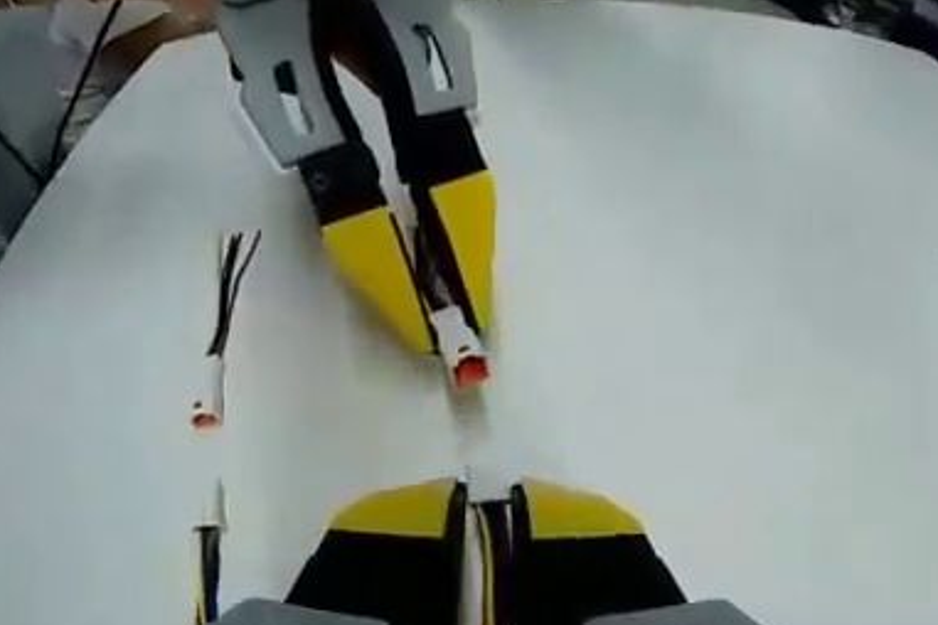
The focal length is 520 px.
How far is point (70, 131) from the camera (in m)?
0.59
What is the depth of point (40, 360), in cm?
16.5
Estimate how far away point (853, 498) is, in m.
0.13
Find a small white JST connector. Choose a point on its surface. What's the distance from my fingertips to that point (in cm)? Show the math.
Where the fingertips would meet: pixel (518, 468), depth ≈ 12.8 cm
Small white JST connector: pixel (461, 348), depth ≈ 15.4 cm
Forward = object depth - fingertip depth = 15.4 - 12.8 = 2.6 cm
Right of the fingertips ≈ -1.5 cm
Down from the fingertips ≈ -2.8 cm
Distance = sqrt(forward^2 + right^2 + down^2) = sqrt(2.6^2 + (-1.5)^2 + (-2.8)^2) = 4.1 cm
